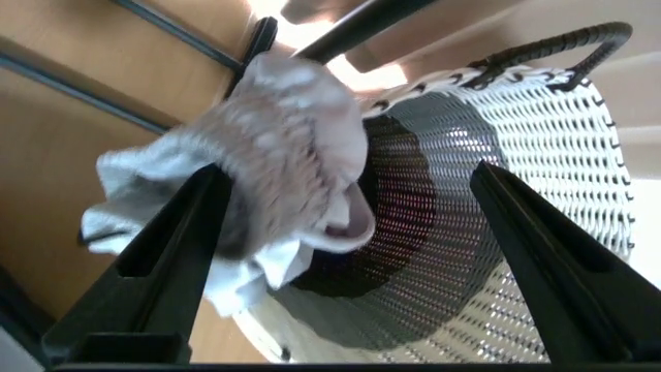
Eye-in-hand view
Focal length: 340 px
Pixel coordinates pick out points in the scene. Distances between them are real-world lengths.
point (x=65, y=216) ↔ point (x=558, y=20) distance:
650 millimetres.
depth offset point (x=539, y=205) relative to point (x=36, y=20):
-297 millimetres.
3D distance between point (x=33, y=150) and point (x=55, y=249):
137 millimetres.
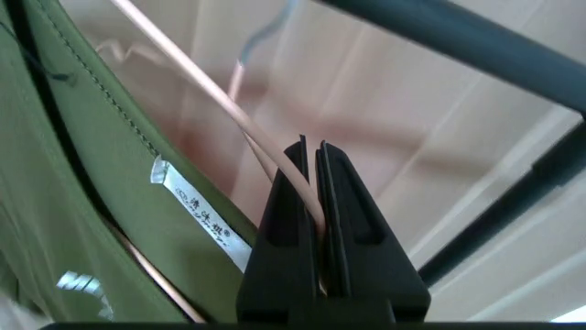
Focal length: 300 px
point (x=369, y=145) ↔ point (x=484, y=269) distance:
476 millimetres.
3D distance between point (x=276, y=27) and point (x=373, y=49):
121 millimetres.
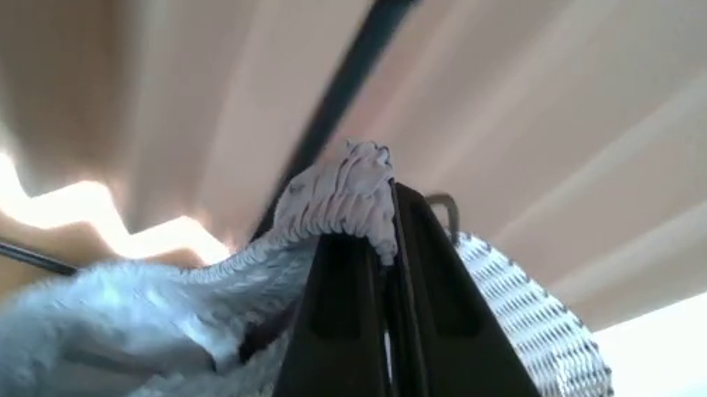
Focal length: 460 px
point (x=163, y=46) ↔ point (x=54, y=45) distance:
126 millimetres.
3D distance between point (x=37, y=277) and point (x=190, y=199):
253 millimetres.
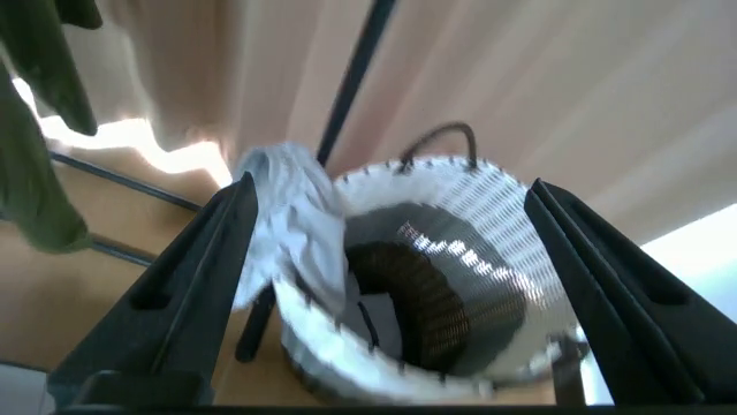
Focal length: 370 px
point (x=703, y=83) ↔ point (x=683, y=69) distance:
37 millimetres.
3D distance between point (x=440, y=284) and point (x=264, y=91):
554 millimetres.
